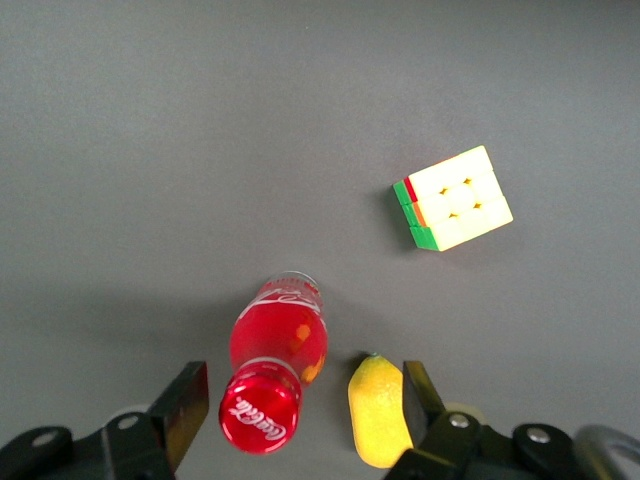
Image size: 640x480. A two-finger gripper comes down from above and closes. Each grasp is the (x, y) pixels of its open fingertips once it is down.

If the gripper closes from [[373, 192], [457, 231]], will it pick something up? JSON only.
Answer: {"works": false, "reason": "finger_hits_object"}

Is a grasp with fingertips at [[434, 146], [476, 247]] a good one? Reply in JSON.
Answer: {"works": true}

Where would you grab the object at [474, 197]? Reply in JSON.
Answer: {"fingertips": [[436, 258], [455, 145]]}

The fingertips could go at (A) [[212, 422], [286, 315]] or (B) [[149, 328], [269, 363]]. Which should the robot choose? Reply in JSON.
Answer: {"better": "A", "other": "finger_hits_object"}

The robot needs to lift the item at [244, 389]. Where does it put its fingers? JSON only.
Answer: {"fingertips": [[208, 366], [327, 395]]}

